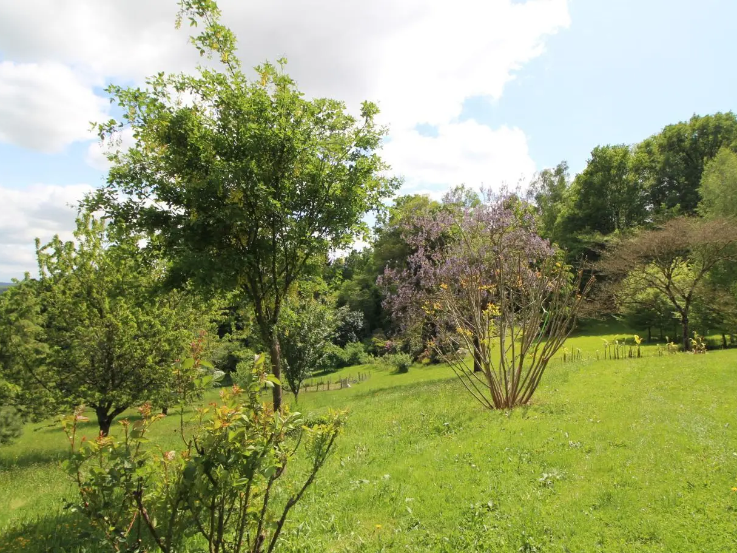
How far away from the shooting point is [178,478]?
8.23 ft

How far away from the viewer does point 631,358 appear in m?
15.1

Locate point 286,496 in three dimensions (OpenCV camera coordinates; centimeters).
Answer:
(-110, 306, 588)

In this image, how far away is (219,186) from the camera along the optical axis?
559 centimetres

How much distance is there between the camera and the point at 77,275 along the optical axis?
41.6ft

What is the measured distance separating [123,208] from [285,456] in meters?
5.19

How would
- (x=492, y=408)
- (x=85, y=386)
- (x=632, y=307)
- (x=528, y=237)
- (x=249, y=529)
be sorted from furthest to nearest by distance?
1. (x=632, y=307)
2. (x=528, y=237)
3. (x=85, y=386)
4. (x=492, y=408)
5. (x=249, y=529)

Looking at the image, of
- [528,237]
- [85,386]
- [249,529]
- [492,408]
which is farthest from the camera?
[528,237]

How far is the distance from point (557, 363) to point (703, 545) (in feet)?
46.0

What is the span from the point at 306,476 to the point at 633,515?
4555mm

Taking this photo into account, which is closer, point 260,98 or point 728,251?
point 260,98

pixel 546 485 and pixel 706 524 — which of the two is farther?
pixel 546 485

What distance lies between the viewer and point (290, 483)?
19.0ft

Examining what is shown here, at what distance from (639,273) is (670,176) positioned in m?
21.2

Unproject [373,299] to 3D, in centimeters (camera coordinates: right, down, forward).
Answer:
(80, 241, 4304)

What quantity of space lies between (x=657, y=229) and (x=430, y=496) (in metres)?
28.8

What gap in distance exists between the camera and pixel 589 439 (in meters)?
6.30

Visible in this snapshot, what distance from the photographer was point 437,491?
5.29 metres

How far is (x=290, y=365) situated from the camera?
17.0 meters

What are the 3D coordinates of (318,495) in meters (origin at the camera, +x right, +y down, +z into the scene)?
(-0.65, 3.02, 5.76)

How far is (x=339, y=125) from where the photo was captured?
662 cm

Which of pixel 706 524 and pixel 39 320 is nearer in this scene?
pixel 706 524

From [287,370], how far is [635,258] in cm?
1676
